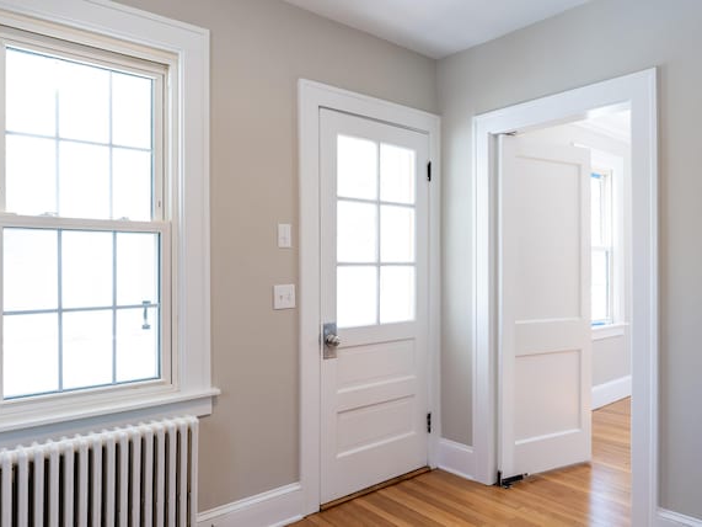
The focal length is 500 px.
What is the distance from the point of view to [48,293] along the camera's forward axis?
1.95m

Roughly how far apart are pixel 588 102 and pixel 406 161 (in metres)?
1.06

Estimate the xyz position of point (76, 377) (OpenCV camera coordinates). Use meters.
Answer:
(-1.07, 0.44, 2.01)

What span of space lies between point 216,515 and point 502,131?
2.48 m

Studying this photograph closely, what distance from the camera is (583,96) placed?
8.24 feet

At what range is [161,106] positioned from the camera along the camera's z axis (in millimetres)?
2202

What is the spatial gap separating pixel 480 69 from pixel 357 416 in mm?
2179

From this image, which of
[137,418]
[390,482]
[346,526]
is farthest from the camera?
[390,482]

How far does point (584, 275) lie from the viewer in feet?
10.7

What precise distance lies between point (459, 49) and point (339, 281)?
1637 millimetres

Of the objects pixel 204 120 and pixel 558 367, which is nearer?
pixel 204 120

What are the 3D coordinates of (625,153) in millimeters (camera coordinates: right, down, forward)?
(2712, -1088, 4900)

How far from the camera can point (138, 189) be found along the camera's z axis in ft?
7.08

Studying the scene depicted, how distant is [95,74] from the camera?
206cm

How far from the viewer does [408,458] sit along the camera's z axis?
122 inches

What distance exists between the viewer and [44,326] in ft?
6.38

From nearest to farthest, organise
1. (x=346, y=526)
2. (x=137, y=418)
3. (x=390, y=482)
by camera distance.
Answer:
(x=137, y=418), (x=346, y=526), (x=390, y=482)

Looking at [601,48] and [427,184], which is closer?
[601,48]

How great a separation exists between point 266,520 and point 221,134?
6.03ft

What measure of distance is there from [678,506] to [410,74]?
2.66m

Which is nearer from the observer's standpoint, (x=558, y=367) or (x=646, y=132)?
(x=646, y=132)

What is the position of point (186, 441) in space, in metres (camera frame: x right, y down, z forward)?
(-0.67, 0.72, 2.08)

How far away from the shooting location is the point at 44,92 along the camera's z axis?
6.40ft
